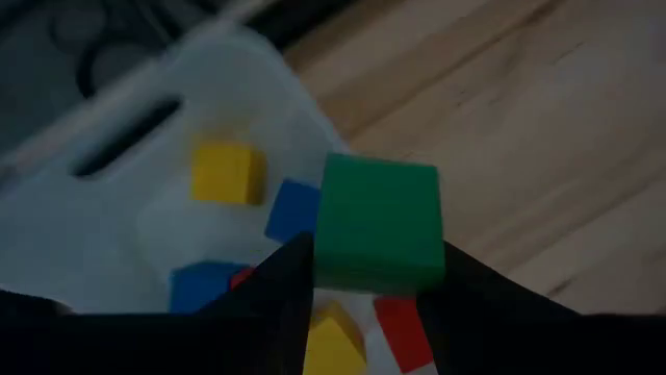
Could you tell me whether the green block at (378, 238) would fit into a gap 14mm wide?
no
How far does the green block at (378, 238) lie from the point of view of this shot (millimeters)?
Around 78mm.
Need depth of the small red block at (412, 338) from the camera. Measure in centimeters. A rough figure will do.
Roughly 16cm from the viewpoint.
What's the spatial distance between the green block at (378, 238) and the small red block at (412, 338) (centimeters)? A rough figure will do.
Estimated: 11cm.
